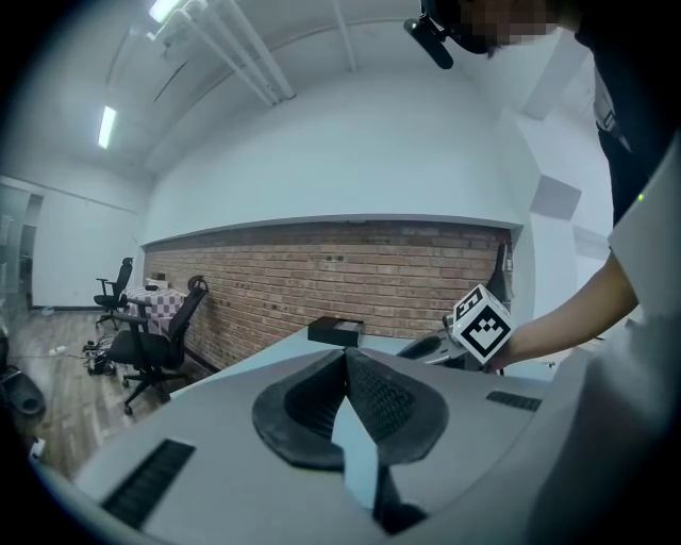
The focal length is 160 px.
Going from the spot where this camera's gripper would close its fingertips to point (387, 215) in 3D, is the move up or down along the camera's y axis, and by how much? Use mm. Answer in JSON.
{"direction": "up", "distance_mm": 343}

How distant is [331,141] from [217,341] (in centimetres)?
192.5

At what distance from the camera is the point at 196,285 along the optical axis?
1.12 meters

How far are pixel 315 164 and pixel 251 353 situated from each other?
4.849ft

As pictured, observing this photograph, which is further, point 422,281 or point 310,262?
point 310,262

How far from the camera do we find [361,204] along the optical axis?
2.720ft

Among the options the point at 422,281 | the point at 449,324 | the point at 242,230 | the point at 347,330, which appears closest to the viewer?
the point at 449,324

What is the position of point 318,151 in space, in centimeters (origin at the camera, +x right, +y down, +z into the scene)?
(-15.3, -79.2, 92.9)

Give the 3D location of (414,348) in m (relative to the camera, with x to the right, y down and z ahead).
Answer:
(0.134, 0.144, 0.266)

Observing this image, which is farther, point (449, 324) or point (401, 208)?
point (401, 208)

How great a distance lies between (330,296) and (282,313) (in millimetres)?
375

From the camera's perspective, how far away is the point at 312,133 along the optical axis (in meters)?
0.96

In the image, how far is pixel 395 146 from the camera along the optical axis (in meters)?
0.80

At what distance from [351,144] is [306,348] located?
1.19 metres

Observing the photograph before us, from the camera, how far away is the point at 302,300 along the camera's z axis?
40.28 inches

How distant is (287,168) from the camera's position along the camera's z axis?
0.98 meters

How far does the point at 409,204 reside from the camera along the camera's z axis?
2.505 ft

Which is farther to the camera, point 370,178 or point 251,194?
point 251,194

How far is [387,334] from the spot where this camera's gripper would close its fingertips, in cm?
86.2

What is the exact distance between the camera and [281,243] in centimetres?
109.8

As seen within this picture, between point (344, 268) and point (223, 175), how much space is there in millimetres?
1452

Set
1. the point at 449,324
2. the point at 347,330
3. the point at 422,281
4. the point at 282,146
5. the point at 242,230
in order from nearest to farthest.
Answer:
the point at 449,324 < the point at 347,330 < the point at 422,281 < the point at 282,146 < the point at 242,230

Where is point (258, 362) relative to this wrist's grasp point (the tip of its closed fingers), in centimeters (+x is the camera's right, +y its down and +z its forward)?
(-31.0, 28.0, 38.9)

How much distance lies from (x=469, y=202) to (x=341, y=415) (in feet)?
3.41

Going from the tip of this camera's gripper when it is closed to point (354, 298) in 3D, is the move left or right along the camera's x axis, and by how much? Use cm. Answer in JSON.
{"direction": "right", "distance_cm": 7.0}

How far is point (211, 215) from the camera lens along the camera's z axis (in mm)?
1181

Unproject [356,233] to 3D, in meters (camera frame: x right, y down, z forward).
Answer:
(0.093, -0.223, 0.961)
